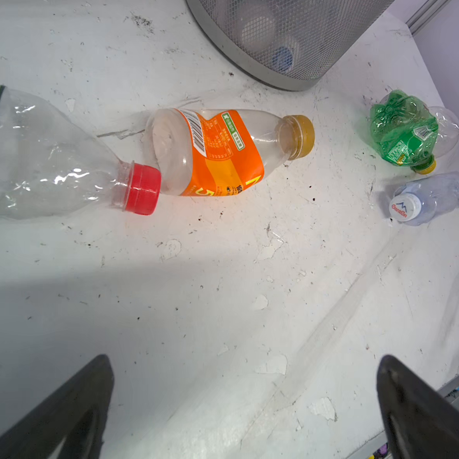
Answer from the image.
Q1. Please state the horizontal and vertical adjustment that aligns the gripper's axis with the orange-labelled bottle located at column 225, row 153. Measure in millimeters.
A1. Left by 17 mm, then up by 35 mm

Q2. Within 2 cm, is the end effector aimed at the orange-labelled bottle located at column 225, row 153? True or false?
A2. False

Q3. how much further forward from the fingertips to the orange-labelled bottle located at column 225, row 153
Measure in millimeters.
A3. 165 mm

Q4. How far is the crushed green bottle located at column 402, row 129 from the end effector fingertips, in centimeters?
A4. 38.2 cm

